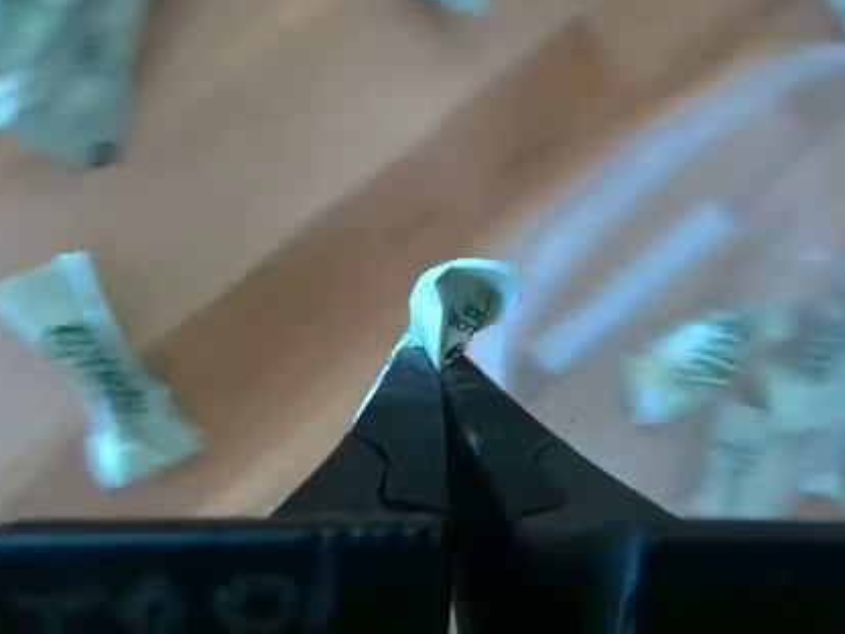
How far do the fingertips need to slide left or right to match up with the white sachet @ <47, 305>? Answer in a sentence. The sideways correction needed to align the end effector with the white sachet @ <47, 305> is 0.094 meters to the left.
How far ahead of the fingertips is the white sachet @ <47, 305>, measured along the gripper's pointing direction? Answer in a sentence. For the fingertips to be even with the white sachet @ <47, 305>, the arm must advance 0.056 meters.
